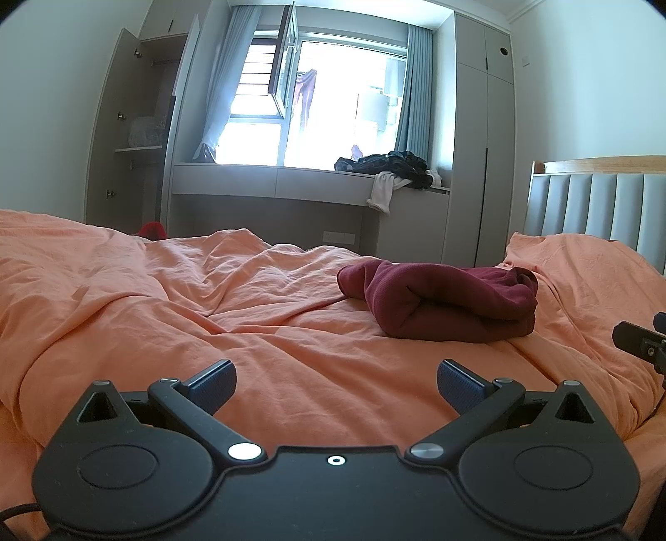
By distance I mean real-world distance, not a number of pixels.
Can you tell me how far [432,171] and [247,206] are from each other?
4.525ft

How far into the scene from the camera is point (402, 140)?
224.5cm

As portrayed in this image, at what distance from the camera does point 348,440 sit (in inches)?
6.34

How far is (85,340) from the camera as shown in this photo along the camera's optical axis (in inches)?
7.82

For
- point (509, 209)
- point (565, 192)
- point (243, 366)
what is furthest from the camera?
point (509, 209)

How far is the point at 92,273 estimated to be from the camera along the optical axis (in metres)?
0.40

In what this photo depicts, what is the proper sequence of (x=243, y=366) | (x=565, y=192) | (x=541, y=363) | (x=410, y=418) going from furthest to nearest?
(x=565, y=192)
(x=541, y=363)
(x=243, y=366)
(x=410, y=418)

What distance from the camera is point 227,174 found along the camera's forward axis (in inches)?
68.15

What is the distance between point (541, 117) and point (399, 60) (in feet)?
4.79

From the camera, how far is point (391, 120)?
2426 mm

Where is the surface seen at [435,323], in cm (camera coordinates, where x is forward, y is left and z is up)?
(27.5, -9.0, -3.2)

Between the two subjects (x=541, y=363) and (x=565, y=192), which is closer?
(x=541, y=363)

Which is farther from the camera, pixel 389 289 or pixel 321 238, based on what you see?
pixel 321 238

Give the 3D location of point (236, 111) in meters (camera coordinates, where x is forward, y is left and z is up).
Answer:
(2.180, 0.831, 1.465)

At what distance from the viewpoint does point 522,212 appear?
6.135ft

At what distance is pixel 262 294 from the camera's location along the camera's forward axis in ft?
1.53

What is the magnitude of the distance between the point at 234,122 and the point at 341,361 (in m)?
2.55

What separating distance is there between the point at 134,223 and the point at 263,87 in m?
1.52

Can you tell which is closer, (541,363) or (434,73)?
(541,363)

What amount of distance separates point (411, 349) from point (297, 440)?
0.13 metres

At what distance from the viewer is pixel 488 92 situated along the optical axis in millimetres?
1766

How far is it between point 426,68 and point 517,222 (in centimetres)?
147.8

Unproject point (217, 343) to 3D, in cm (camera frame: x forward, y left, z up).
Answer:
(24.7, 10.0, -4.6)
